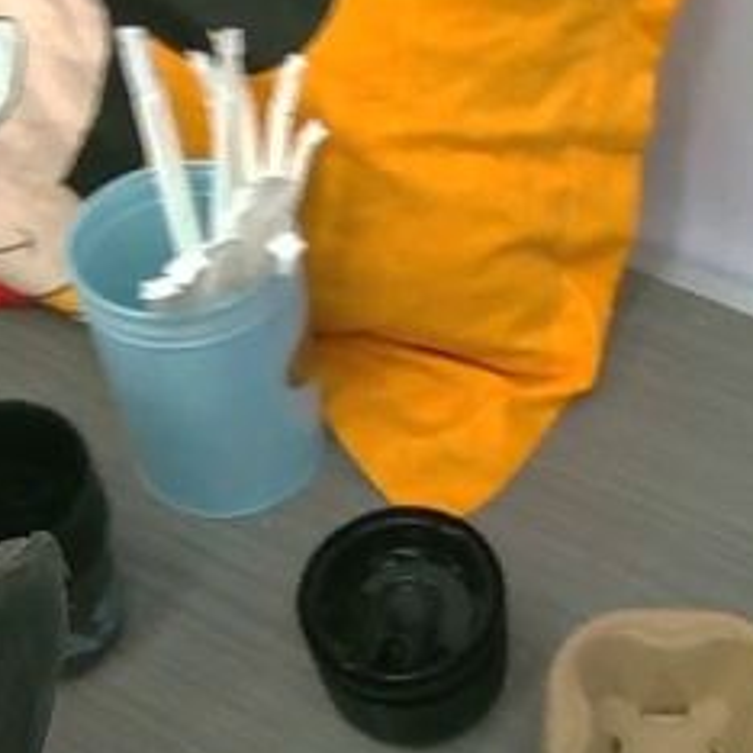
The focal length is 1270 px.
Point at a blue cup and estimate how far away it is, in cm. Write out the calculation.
Pixel: (220, 413)
Edges: (108, 373), (307, 301)
Size in the image = sqrt((307 - 108)**2 + (373 - 301)**2) = 212 px
Real size ~ 10.0 cm
Depth = focal length * real size / size in the image = 1270 * 10.0 / 212 = 59.9 cm
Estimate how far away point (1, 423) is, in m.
0.558
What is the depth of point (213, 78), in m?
0.579
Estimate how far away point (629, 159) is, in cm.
66.7
